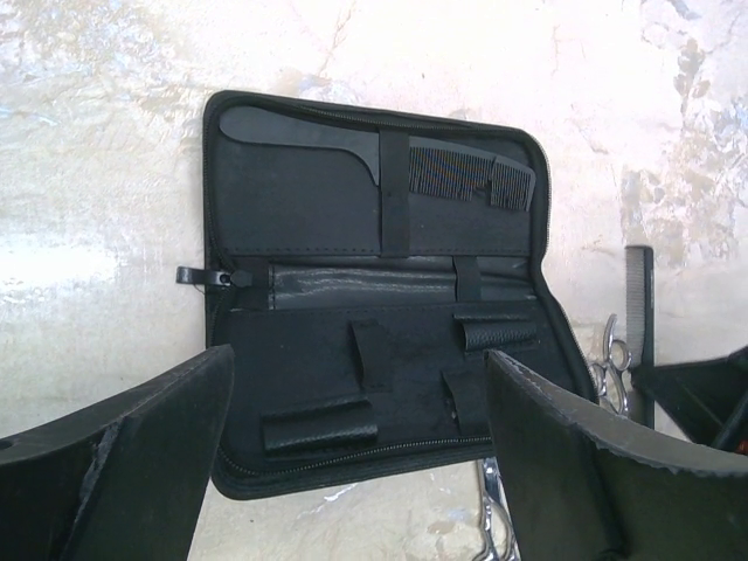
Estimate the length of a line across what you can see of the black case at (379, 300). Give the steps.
True size ≈ 20.2 cm
Edges: (345, 107), (410, 470)
Size in pixels = √((410 − 345)² + (470 − 107)²) = 369 px
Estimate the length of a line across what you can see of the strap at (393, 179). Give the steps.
True size ≈ 7.5 cm
Edges: (393, 131), (395, 256)
Size in pixels = √((395 − 393)² + (256 − 131)²) = 125 px
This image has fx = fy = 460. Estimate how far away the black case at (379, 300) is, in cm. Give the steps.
Depth = focal length × true size / size in pixels = 460 × 20.2 / 369 = 25.2 cm
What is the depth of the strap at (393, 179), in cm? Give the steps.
Depth = focal length × true size / size in pixels = 460 × 7.5 / 125 = 27.6 cm
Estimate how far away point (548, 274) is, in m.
0.328
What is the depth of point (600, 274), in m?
0.347
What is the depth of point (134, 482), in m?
0.086
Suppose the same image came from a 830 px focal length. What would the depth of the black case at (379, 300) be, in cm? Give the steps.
Depth = focal length × true size / size in pixels = 830 × 20.2 / 369 = 45.4 cm
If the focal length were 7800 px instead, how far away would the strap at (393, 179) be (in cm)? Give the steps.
Depth = focal length × true size / size in pixels = 7800 × 7.5 / 125 = 468.0 cm
